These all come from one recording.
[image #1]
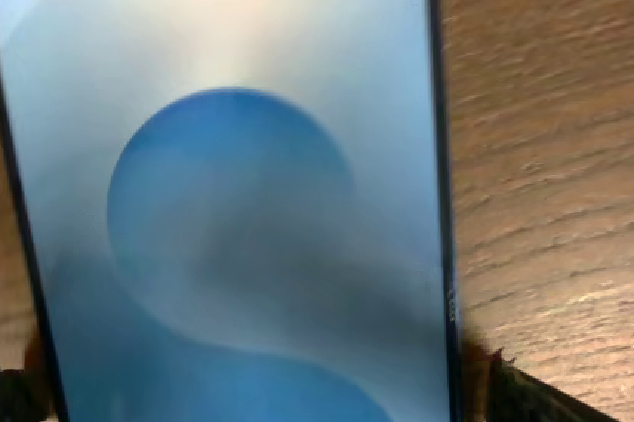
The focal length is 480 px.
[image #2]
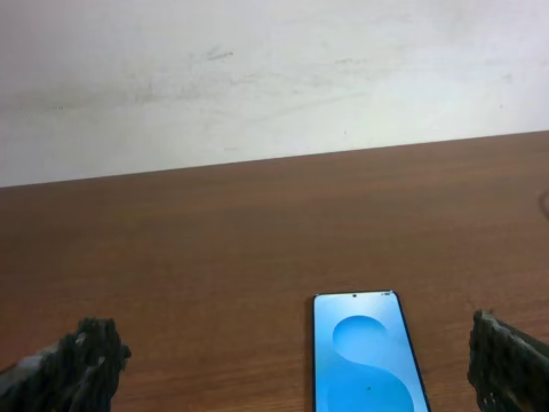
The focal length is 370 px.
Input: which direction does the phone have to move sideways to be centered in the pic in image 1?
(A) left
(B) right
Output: (B)
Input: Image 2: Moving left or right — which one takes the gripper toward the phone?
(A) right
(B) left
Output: (A)
